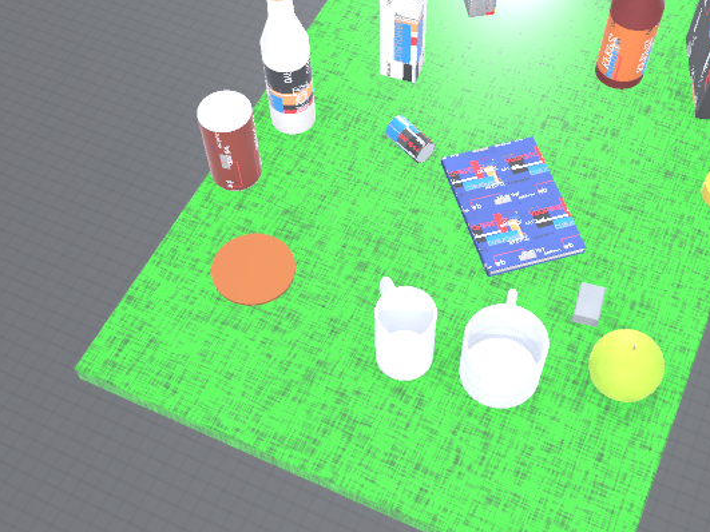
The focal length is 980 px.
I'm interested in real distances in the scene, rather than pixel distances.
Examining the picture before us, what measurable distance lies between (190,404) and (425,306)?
288 millimetres

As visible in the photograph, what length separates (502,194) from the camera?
1.241 meters

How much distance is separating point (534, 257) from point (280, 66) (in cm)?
38.9

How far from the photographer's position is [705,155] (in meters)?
1.281

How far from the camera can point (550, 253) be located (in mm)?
1190

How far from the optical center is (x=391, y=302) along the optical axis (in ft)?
3.562

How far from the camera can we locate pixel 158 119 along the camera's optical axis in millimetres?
2161

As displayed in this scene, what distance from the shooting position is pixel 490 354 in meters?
1.125

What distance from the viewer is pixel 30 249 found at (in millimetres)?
1982

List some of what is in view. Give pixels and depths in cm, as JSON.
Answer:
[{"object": "mug", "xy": [404, 321], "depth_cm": 112.9}, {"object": "box", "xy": [403, 7], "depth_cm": 125.9}, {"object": "can", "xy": [230, 139], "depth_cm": 118.2}]

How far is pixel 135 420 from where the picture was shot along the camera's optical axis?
5.801 ft

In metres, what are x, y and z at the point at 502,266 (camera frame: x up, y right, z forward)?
(-0.001, 0.177, 1.181)

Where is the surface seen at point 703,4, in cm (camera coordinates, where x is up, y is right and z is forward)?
(34.5, 46.2, 131.1)
